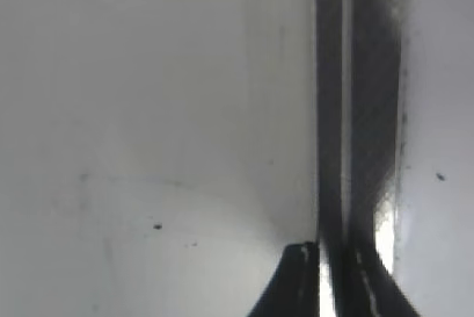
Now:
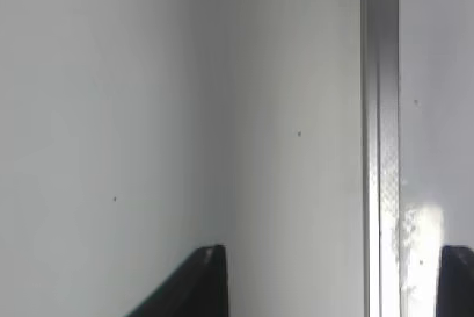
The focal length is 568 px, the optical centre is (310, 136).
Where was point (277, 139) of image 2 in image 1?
[106, 237]
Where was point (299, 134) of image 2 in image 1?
[158, 223]
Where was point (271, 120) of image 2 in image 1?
[85, 195]
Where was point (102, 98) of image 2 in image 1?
out of view
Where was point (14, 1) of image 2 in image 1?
out of view
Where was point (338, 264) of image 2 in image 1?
out of view
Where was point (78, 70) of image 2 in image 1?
out of view
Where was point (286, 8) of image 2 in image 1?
out of view
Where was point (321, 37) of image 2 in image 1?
out of view
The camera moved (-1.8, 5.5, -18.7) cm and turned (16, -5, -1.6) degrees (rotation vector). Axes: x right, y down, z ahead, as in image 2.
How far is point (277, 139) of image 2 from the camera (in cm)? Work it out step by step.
In image 1: (106, 237)
Lens distortion: small
With the camera's turn undone = (106, 237) rotated by (-16, 5, 1.6) degrees = (139, 403)
Shift in y = 403 − 139 = 264 px
Pixels from centre = 403 − 136 = 267 px
Depth = (focal length × move down − pixels from centre × move ahead) ÷ shift = (568 × 5.5 − 267 × (-18.7)) ÷ 264 = (3124 − (-4992.9)) ÷ 264 = 8116.9 ÷ 264 = 30.7 cm
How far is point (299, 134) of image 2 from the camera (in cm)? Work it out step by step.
In image 1: (158, 223)
Lens distortion: small
With the camera's turn undone = (158, 223) rotated by (-16, 5, 1.6) degrees = (195, 390)
Shift in y = 390 − 134 = 256 px
Pixels from centre = 390 − 136 = 254 px
Depth = (focal length × move down − pixels from centre × move ahead) ÷ shift = (568 × 5.5 − 254 × (-18.7)) ÷ 256 = (3124 − (-4749.8)) ÷ 256 = 7873.8 ÷ 256 = 30.8 cm
